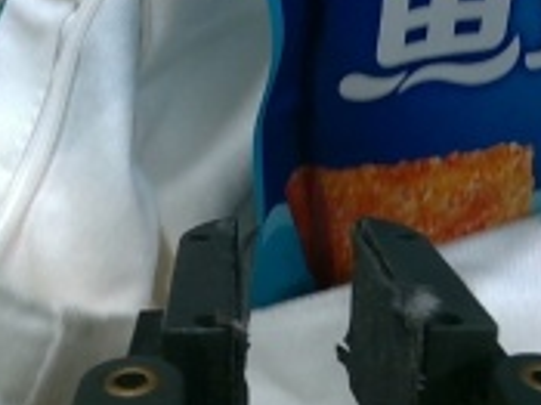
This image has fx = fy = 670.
Q1. Judging from the image, how far is the point at (313,156) from the point at (202,146)? (Unit: inches) Reply in plain English.
A1. I get 1.4 inches.

Q2. Judging from the image, how far is the point at (523,394) from the point at (217,372)? (Unit: inches) Reply in plain English.
A2. I get 1.3 inches.

Q3. Judging from the image, how far is the point at (310,366) from the point at (177,353)? (Unit: inches) Reply in plain English.
A3. I get 3.2 inches.

Q4. Depth reading at the point at (125,387)? (Unit: inches) Reply in plain English.
A4. It's 2.8 inches away.

Q5. distance from camera to the point at (523,394)? (Unit: inches) Reply in plain English.
A5. I'd say 2.7 inches.

Q6. How far away does the point at (202,146) sit from the point where this was shot? (Unit: inches) Reply in plain English.
A6. About 7.4 inches.

Q7. What's the camera depth reading for the point at (310,366)? (Unit: inches) Reply in plain English.
A7. About 6.0 inches.

